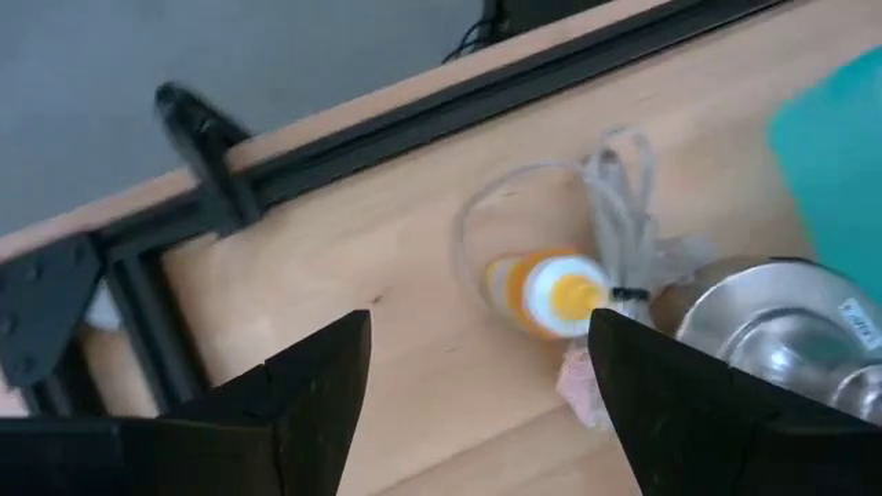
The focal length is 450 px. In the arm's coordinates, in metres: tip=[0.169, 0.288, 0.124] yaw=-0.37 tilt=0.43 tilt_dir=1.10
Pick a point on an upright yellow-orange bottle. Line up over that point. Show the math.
Upright yellow-orange bottle: at (547, 292)
Going straight down, the gripper lands at: (454, 307)
Error right in the image ≈ 0.028 m
Error up in the image ≈ 0.008 m
Image right, in the arm's axes = (cos(yaw), sin(yaw)) = (cos(-0.37), sin(-0.37)) = (0.932, -0.362)
Image up, in the arm's axes = (-sin(yaw), cos(yaw)) = (0.362, 0.932)
Move = error right × image right + error up × image up = 0.028 × (0.932, -0.362) + 0.008 × (0.362, 0.932) = (0.029, -0.003) m
New position = tip + move = (0.169, 0.288) + (0.029, -0.003) = (0.198, 0.285) m
Distance to move = √(0.029² + (-0.003)²) = 0.029 m
Lined up before the move (within 0.02 m)? 0.029 ≥ 0.02, so no
